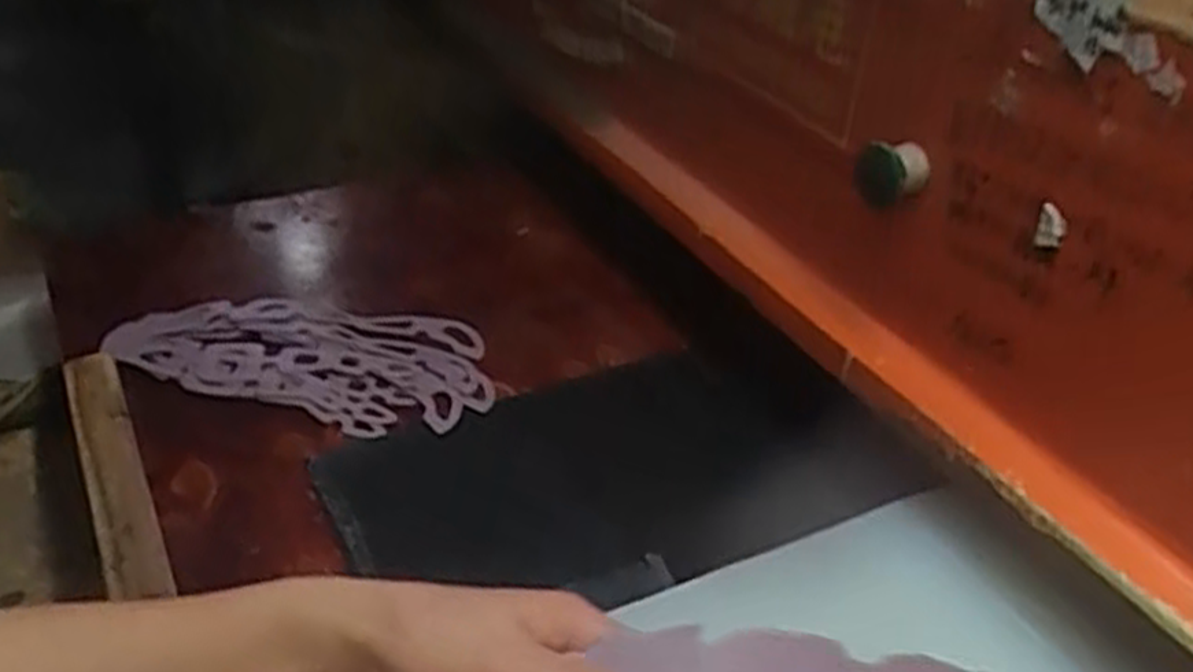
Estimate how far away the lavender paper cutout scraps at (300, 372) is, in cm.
79.3
